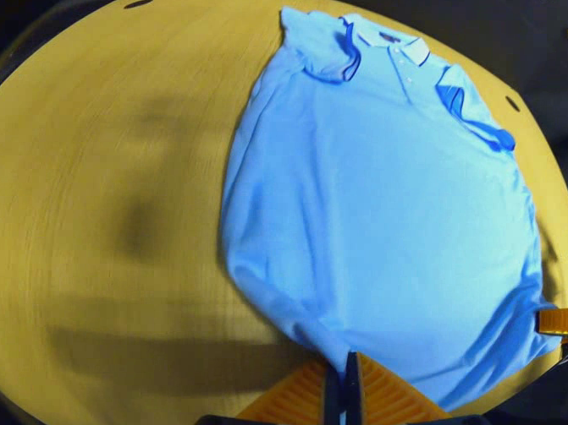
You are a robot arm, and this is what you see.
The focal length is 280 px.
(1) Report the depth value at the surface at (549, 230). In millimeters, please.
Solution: 274 millimeters
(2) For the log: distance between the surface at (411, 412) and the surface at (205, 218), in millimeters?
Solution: 159 millimeters
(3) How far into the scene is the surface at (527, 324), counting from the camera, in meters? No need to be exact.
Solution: 0.17 meters
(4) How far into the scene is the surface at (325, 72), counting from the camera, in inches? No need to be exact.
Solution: 10 inches
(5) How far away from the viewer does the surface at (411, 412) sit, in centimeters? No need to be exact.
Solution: 6 centimeters
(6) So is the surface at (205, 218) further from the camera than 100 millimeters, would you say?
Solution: yes
